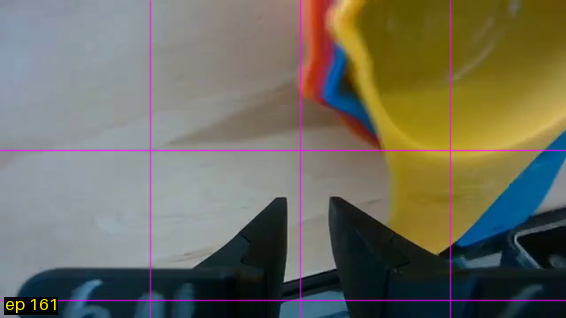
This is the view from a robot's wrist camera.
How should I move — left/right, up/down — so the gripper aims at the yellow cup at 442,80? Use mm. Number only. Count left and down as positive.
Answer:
-57, -46
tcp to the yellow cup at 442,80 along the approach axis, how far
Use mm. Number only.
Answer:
29
